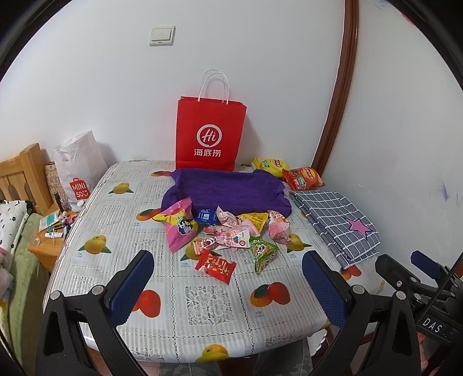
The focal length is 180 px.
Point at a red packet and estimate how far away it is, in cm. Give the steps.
Pixel: (217, 268)
Endpoints: (211, 276), (220, 258)
Apparent span = sqrt((220 - 211)^2 + (276 - 258)^2) = 20 px
True span ≈ 3.9 cm
Depth = focal length * true span / apparent span = 180 * 3.9 / 20 = 35.1 cm
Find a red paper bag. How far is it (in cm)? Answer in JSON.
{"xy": [209, 125], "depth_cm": 55.4}
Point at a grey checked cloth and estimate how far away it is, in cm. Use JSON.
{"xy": [351, 237], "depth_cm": 42.9}
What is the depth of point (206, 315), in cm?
25.5
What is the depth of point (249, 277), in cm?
33.4
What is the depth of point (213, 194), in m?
0.555
